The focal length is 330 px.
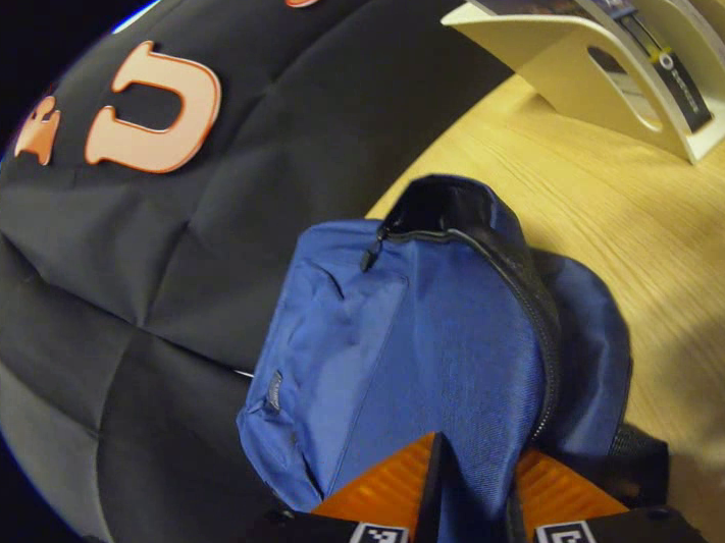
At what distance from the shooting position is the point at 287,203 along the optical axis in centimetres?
63.8

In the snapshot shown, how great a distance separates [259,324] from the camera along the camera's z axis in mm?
730

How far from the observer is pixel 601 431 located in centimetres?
8.9

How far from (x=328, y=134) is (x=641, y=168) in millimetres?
503

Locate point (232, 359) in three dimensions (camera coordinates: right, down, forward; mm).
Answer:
(-318, 216, 706)

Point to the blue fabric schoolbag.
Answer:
(417, 362)

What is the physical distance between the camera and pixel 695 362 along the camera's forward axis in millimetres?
85

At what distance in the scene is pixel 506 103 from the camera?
0.419m

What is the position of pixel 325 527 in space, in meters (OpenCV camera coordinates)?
(-0.016, 0.072, 0.059)

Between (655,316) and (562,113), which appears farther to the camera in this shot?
(562,113)

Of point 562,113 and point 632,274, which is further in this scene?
point 562,113

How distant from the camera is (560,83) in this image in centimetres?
19.9

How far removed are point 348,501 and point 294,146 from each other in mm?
598

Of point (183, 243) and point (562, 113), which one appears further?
point (183, 243)

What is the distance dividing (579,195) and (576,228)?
40 millimetres

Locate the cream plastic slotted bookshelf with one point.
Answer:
(611, 76)

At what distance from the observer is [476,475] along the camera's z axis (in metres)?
0.092

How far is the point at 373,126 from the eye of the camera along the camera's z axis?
1.783ft

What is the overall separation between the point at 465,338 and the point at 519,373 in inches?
1.34
